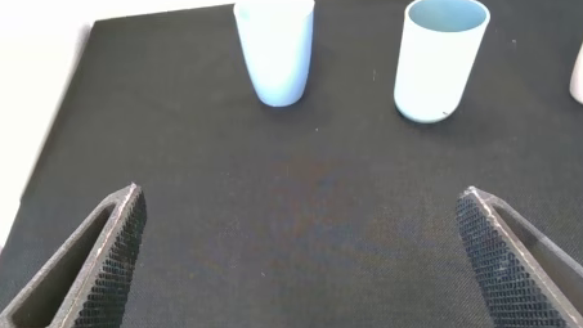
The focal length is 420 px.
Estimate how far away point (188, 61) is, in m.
0.559
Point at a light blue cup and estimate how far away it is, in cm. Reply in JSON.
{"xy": [277, 66], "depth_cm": 41.9}
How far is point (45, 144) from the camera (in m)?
0.474
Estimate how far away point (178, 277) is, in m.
0.337
